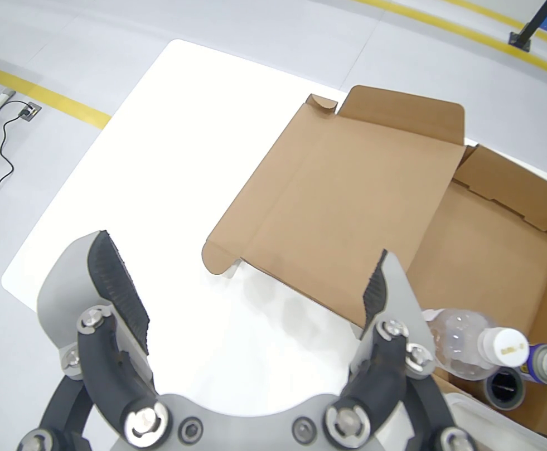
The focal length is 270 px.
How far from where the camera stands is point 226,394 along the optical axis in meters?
0.355

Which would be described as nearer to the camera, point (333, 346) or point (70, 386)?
point (70, 386)

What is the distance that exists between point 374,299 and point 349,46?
195.7 centimetres

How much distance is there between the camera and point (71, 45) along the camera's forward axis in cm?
168.6

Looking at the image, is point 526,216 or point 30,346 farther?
point 30,346

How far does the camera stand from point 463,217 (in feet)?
1.412

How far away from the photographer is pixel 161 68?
55.2 cm

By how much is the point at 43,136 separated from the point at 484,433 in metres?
2.112

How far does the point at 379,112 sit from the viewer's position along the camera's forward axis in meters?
0.443

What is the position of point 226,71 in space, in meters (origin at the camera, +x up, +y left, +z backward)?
(0.307, 0.094, -0.541)

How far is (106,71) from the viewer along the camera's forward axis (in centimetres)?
159.2

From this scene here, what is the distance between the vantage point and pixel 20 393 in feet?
3.236

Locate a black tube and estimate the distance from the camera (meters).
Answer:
[504, 388], 0.296 meters

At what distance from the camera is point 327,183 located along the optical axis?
0.427 meters

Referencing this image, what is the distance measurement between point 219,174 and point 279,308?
24.6cm

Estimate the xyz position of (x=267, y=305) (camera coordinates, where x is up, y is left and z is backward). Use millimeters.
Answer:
(-119, 8, -394)

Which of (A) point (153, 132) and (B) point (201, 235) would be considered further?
(A) point (153, 132)

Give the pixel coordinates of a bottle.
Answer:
(454, 335)

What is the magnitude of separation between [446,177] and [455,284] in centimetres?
15.7
